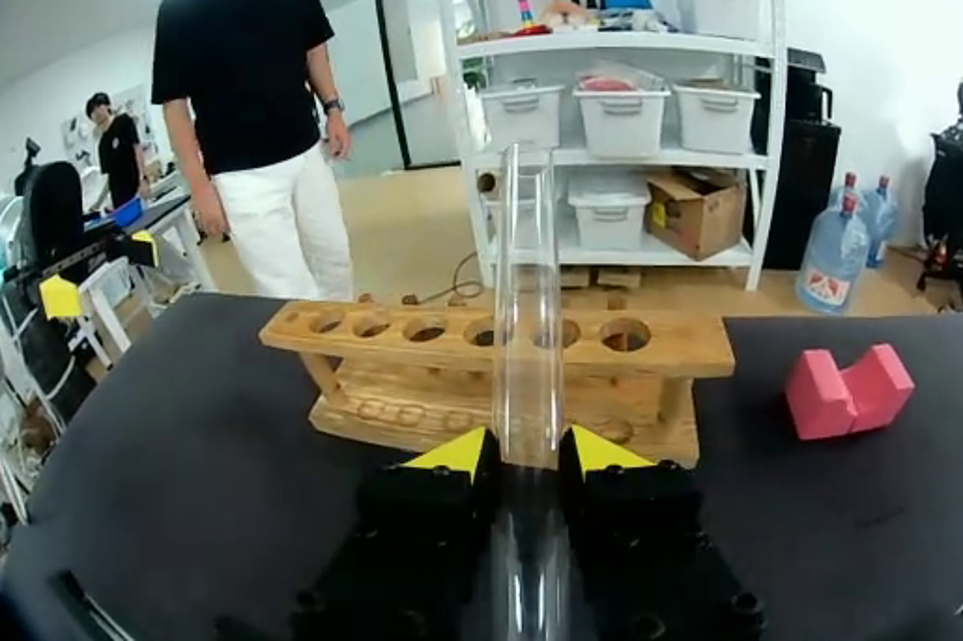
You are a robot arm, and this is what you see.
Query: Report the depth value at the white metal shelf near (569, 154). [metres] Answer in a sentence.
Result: From the viewpoint of this photo, the white metal shelf near (569, 154) is 1.307 metres away.
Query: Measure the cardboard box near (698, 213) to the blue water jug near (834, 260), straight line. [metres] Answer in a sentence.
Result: Between the cardboard box near (698, 213) and the blue water jug near (834, 260), the distance is 0.590 metres.
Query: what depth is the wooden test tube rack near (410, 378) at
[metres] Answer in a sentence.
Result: Seen from the camera, the wooden test tube rack near (410, 378) lies at a depth of 0.244 metres.
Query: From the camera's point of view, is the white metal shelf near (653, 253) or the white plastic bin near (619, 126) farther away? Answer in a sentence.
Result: Looking at the white plastic bin near (619, 126) and the white metal shelf near (653, 253), the one further back is the white metal shelf.
